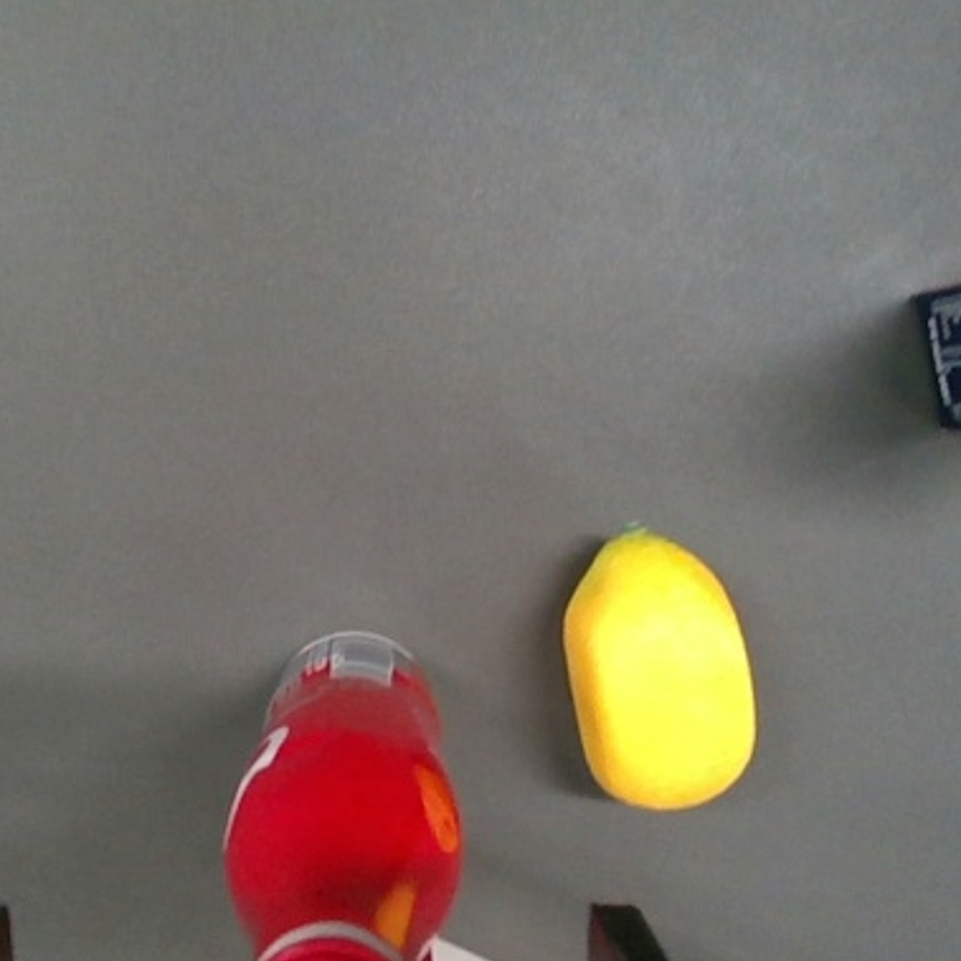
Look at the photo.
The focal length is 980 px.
Grasp planning: width of the yellow lemon @ column 657, row 663? Report lengths in cm. Reply in plain English.
Answer:
roughly 4.9 cm
Which one is closer up, the coke bottle or the yellow lemon @ column 657, row 663? Reply in plain English.
Answer:
Closer: the coke bottle
Length of the yellow lemon @ column 657, row 663 (longest side)? Report lengths in cm. Reply in plain English.
Answer:
It comes to about 8.1 cm.
